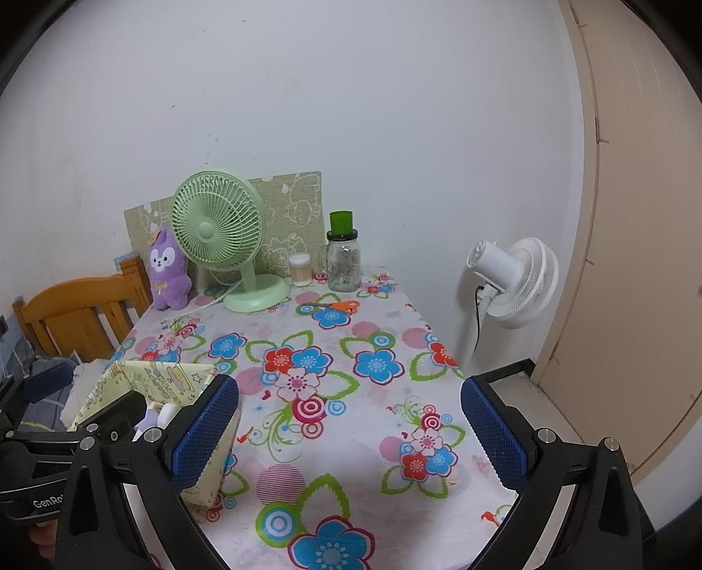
lens-to-spot at (201, 498) distance (metres) ... 0.19
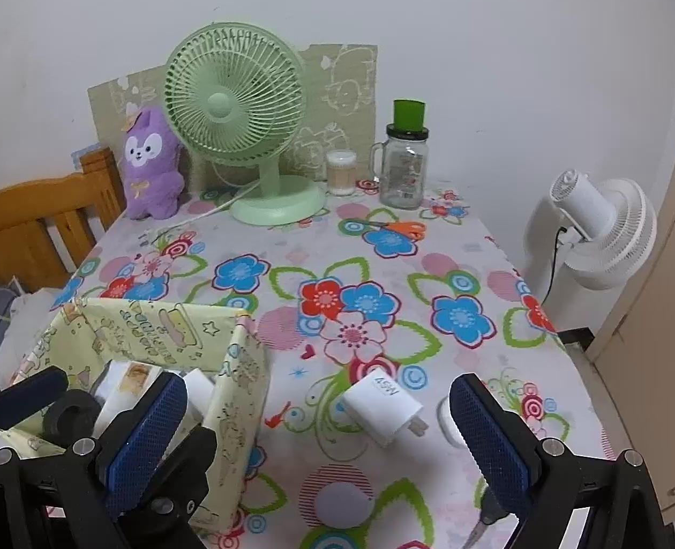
lens-to-spot at (218, 36) distance (metres) ... 0.31
